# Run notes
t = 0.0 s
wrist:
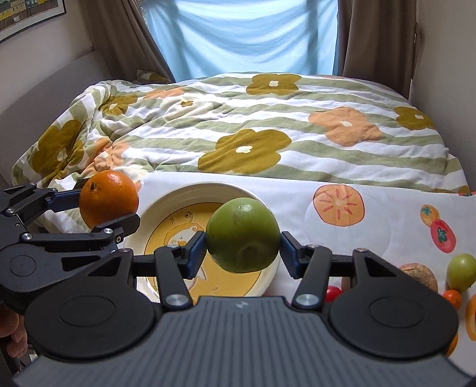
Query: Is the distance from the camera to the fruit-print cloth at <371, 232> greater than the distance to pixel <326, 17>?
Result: no
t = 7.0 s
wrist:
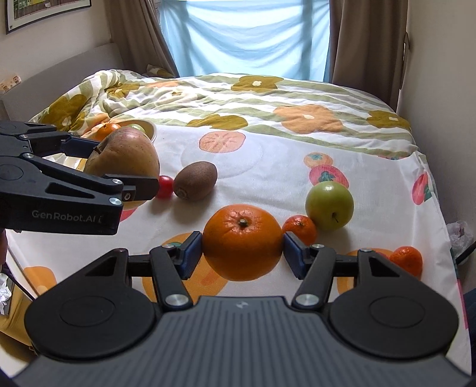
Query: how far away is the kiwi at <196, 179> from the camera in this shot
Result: ~10.3 inches
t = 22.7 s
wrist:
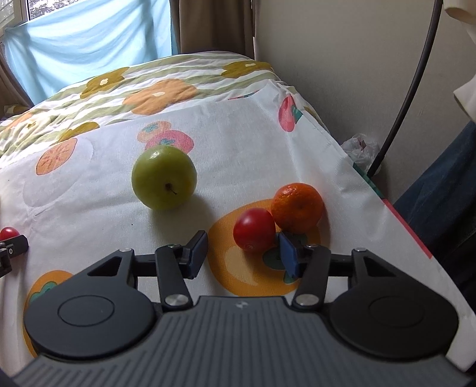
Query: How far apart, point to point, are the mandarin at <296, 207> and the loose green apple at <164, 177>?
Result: ~3.9 inches
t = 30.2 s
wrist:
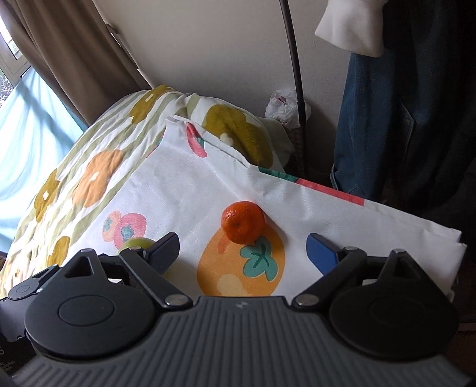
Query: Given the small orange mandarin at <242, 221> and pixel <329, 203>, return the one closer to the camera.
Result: pixel <329, 203>
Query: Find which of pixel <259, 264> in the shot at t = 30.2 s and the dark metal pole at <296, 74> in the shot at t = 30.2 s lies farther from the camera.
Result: the dark metal pole at <296, 74> in the shot at t = 30.2 s
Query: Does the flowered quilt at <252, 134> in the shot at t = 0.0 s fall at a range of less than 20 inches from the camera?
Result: no
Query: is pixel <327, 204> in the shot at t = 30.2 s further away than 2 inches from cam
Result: yes
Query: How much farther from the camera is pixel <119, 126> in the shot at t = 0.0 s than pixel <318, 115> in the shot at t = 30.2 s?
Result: 7.5 inches
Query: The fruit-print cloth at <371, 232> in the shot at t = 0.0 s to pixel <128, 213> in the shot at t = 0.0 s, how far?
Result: ~11.7 inches
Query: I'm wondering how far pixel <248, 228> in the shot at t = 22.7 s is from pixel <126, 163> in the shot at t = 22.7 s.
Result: ~6.5 inches
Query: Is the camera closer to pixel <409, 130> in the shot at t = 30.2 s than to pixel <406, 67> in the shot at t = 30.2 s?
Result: no
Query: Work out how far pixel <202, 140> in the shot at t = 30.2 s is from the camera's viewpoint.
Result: ~10.0 inches
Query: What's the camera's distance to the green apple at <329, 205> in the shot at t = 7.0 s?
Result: ~8.3 inches
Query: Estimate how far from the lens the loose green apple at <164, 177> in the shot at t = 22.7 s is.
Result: ~6.2 inches
